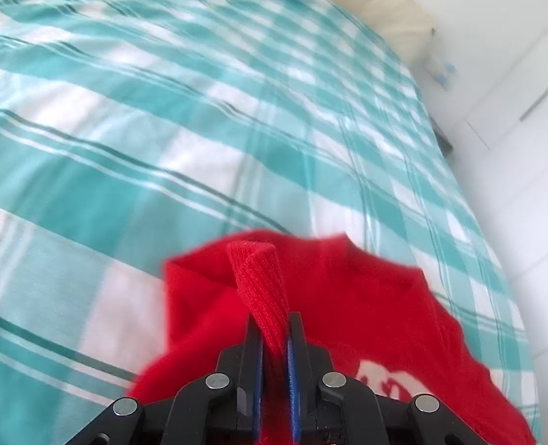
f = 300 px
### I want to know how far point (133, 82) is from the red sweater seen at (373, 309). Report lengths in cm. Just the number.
39.0

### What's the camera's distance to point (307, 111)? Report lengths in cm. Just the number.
54.6

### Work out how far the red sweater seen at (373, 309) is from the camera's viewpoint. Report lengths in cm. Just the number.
29.7

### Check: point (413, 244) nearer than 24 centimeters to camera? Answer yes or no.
No.

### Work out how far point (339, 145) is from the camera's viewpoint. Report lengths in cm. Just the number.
50.3

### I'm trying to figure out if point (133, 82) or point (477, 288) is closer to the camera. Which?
point (133, 82)

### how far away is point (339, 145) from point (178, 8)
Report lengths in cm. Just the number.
56.2

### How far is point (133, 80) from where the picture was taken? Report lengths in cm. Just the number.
32.2

